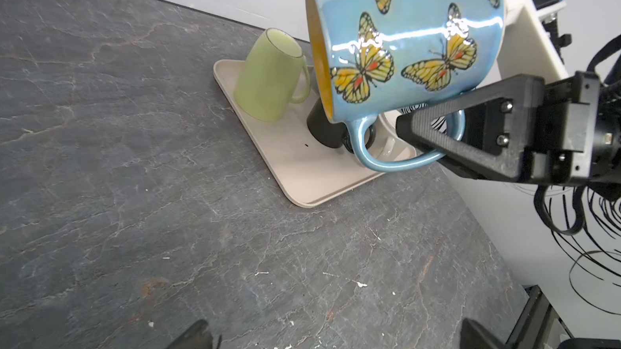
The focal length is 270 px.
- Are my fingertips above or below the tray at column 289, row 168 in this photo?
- In the photo, the fingertips are below the tray at column 289, row 168.
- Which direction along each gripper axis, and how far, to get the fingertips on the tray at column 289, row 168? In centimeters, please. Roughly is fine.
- In the gripper frame, the offset from the fingertips to the tray at column 289, row 168 is 7 cm left, 8 cm down and 29 cm forward.
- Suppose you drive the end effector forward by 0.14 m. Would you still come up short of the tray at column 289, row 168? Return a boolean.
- True
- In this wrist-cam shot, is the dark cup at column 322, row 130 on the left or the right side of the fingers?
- The dark cup at column 322, row 130? left.
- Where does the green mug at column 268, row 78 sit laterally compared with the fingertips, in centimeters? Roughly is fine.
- 10 cm left to line up with the green mug at column 268, row 78.
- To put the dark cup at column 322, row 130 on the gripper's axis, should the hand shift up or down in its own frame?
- In the gripper's own frame, the vertical direction toward the dark cup at column 322, row 130 is down.
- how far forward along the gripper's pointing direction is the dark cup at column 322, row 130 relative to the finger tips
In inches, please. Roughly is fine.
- The dark cup at column 322, row 130: 15 in.
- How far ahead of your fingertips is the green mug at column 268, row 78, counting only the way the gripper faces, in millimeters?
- I'd say 325 mm.
